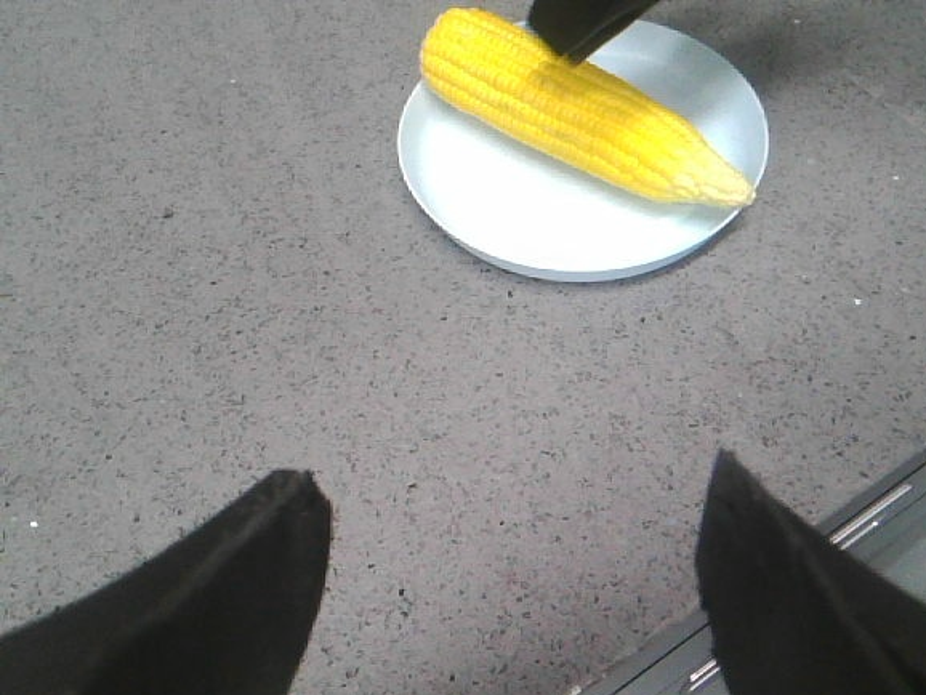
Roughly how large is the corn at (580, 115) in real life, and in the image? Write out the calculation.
Real size ≈ 17.5 cm
Endpoints: (428, 35), (747, 203)
Size in the image = sqrt((747 - 428)^2 + (203 - 35)^2) = 361 px
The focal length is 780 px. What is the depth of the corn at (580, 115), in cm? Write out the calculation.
Distance from the camera = focal length * real size / size in the image = 780 * 17.5 / 361 = 37.8 cm
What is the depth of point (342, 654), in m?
0.280
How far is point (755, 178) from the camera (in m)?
0.369
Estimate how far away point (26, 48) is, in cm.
48.3
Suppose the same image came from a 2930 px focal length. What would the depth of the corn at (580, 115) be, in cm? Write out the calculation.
Distance from the camera = focal length * real size / size in the image = 2930 * 17.5 / 361 = 142.0 cm
